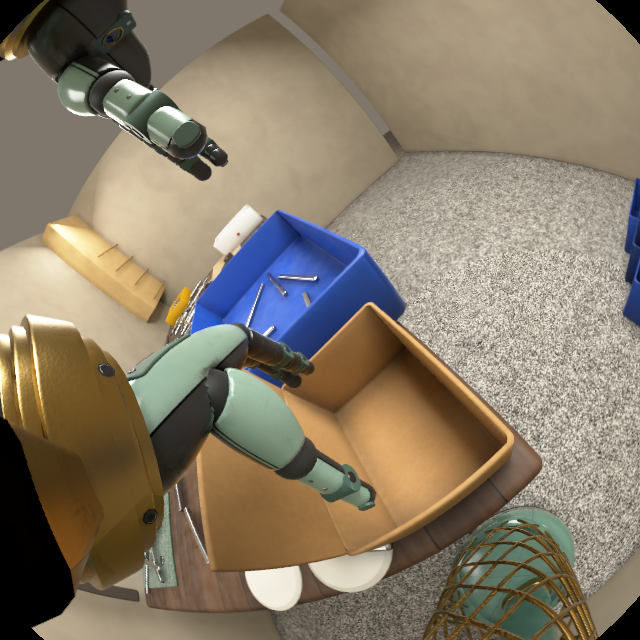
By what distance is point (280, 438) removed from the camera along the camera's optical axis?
0.248 feet

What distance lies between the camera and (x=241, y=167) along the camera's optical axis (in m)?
2.038

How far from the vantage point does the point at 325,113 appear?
199.3cm

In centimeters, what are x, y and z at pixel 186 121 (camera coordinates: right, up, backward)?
(-3.8, 5.6, -5.0)

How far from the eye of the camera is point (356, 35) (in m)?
1.213

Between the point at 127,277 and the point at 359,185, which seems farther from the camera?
the point at 359,185

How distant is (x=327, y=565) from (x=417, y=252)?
5.317ft

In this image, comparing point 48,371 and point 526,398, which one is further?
point 526,398

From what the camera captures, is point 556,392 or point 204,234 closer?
point 556,392

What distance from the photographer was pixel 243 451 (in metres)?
0.073

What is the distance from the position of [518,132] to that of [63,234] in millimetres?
3691

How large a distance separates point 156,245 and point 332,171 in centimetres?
194.5

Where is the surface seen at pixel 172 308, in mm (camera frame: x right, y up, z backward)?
(-1187, 93, -1814)

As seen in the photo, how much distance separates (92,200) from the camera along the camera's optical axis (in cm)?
158.0

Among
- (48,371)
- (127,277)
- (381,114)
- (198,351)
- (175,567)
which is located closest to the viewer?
(48,371)

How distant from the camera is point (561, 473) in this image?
457mm

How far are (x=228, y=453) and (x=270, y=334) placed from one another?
47.1 centimetres

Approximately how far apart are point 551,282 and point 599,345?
378 millimetres

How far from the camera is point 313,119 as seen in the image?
199.6 centimetres

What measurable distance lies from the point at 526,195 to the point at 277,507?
1881 mm

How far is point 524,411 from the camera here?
0.678m

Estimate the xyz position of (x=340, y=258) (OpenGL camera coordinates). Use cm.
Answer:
(4.7, 14.2, -57.5)

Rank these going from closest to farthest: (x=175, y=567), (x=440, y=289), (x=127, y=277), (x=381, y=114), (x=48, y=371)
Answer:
(x=48, y=371), (x=175, y=567), (x=440, y=289), (x=127, y=277), (x=381, y=114)
